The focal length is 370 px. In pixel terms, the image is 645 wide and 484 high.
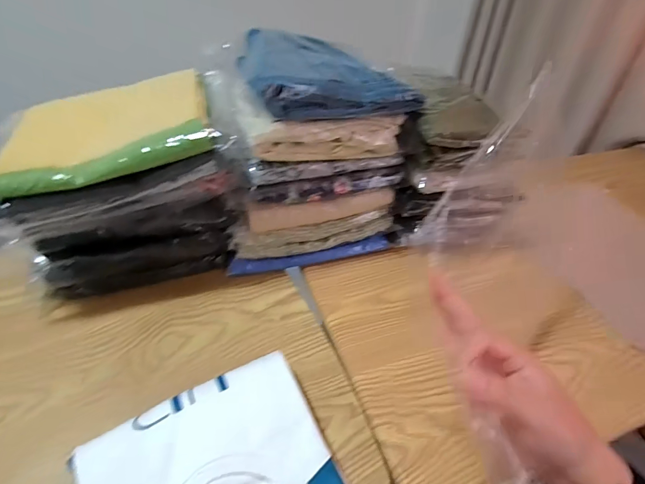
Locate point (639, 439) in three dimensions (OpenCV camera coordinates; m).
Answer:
(1.069, 0.665, 1.199)

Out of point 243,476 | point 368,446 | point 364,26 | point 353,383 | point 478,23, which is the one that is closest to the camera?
point 243,476

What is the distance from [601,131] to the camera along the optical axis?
124.1cm

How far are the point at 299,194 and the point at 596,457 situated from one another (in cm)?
42.0

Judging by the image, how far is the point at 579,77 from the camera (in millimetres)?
1171

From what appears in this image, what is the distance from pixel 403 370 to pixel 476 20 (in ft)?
4.98

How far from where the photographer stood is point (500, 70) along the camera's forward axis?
1.43 meters

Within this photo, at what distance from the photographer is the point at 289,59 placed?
47.7 centimetres

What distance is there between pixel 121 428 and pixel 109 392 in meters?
0.08

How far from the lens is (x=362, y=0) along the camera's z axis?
174.2 cm

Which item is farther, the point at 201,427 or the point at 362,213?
the point at 362,213

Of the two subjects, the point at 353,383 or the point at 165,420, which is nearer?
the point at 165,420

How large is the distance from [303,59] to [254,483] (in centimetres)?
48.3

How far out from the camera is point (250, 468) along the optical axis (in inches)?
13.61

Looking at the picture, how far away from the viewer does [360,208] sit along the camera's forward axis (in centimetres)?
58.6

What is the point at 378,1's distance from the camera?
1.71 metres

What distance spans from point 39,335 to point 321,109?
471 mm

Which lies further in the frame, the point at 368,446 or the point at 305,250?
the point at 305,250

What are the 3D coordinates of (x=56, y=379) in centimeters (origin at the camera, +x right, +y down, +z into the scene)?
(-31.9, 16.5, 44.1)

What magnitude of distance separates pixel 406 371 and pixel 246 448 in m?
0.21

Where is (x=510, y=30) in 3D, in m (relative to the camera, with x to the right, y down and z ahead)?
(0.688, -0.771, 1.354)

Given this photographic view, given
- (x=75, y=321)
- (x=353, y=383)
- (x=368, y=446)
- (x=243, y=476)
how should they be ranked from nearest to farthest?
(x=243, y=476), (x=368, y=446), (x=353, y=383), (x=75, y=321)

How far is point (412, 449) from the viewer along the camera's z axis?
0.39 meters
